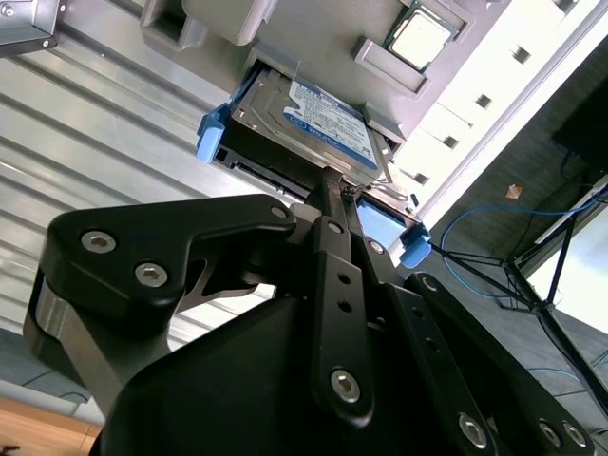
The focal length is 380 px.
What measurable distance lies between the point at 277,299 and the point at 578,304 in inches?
61.77

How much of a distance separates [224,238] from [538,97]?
0.306m

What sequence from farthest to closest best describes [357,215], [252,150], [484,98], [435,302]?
[484,98], [252,150], [357,215], [435,302]

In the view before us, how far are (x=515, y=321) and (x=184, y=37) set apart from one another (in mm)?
1671

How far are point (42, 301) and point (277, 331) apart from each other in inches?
1.95

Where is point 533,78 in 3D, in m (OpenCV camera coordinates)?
(0.179, -0.114, 0.288)

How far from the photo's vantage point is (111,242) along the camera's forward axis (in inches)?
2.97

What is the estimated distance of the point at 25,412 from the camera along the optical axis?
0.776 m

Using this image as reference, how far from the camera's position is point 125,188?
349mm

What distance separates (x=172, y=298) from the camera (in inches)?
2.80

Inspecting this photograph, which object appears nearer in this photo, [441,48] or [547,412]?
[547,412]

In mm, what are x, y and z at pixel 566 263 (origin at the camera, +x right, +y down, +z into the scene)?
(847, 121, 1195)

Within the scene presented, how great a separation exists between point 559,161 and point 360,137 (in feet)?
3.983

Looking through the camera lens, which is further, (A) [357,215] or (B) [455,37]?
(B) [455,37]

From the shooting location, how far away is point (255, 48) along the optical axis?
0.242 m

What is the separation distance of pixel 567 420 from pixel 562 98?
4.142ft

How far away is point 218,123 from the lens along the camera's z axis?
154mm

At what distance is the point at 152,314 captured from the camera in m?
0.070

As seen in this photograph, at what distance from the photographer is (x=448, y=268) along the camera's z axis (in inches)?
55.59

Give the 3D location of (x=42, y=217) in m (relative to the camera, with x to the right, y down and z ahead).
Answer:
(-0.257, -0.009, 0.366)

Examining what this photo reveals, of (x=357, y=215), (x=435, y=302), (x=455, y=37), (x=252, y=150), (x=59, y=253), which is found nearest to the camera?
(x=59, y=253)

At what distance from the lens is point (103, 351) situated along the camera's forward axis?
0.067m

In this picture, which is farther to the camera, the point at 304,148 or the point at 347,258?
the point at 304,148
